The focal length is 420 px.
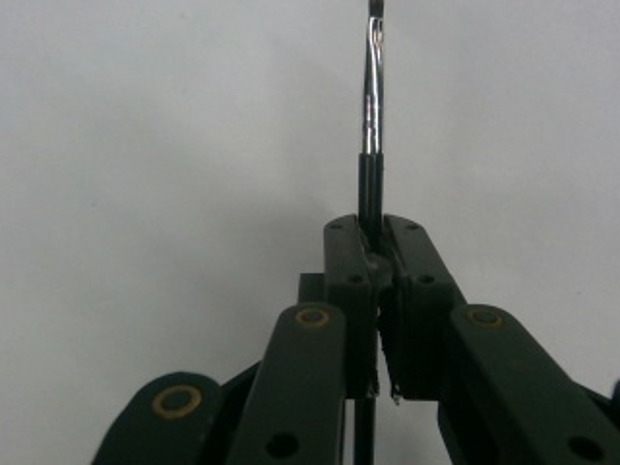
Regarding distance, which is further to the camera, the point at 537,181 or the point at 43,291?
the point at 43,291

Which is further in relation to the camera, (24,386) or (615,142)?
(24,386)

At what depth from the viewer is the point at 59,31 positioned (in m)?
0.16

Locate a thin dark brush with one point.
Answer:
(371, 88)

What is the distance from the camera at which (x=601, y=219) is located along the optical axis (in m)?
0.13

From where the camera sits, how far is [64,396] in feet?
0.53

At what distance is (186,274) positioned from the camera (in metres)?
0.15

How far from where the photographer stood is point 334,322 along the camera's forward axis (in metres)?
0.07

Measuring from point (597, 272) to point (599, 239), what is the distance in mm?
11

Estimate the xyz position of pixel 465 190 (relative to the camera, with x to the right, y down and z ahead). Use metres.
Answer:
(0.053, -0.014, 0.139)

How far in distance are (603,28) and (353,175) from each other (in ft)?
0.31

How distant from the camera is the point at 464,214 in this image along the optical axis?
0.457 ft

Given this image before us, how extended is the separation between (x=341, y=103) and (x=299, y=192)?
34 mm

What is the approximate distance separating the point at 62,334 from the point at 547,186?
180 millimetres

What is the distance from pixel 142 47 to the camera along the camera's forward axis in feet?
0.50

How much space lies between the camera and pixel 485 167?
0.14 metres

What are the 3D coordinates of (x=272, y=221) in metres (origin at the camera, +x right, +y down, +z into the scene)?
(-0.013, -0.004, 0.148)
